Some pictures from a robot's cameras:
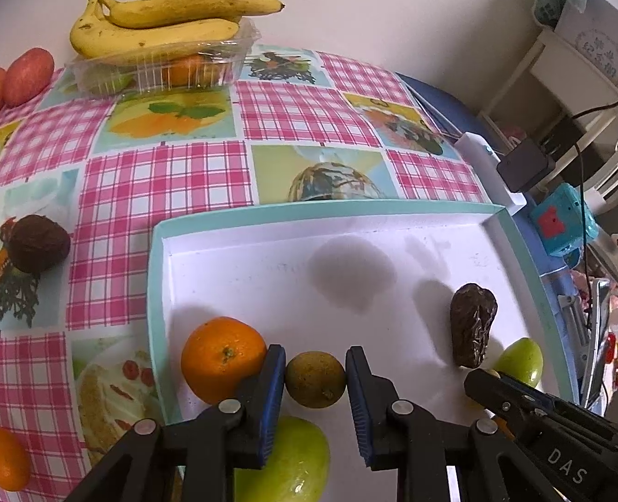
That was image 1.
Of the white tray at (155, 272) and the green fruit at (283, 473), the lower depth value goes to the green fruit.
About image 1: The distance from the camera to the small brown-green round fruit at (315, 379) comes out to 10.1 centimetres.
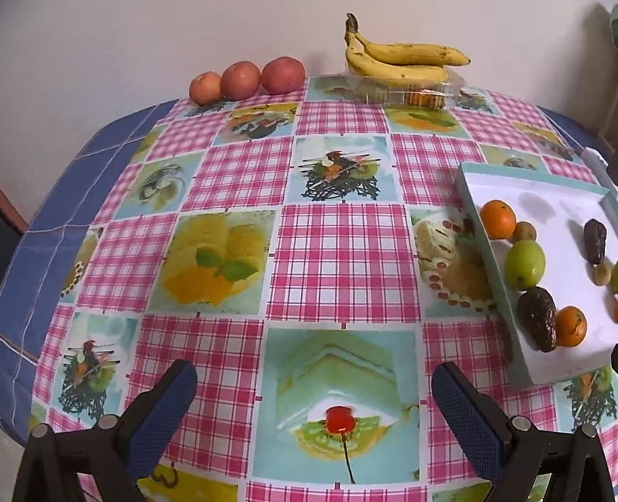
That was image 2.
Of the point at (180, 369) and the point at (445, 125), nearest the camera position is the point at (180, 369).
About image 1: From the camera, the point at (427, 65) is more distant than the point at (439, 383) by 24.3 centimetres.
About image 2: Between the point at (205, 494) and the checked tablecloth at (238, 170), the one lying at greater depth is the checked tablecloth at (238, 170).
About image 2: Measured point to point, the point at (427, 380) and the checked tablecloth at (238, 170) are 29.6 centimetres apart.
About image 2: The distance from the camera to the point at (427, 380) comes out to 17.2 centimetres.
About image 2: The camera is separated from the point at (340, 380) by 17.9 centimetres.
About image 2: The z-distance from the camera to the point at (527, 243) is 18.5 centimetres.
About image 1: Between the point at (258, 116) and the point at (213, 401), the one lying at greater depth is the point at (258, 116).
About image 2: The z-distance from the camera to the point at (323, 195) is 28.5 centimetres.
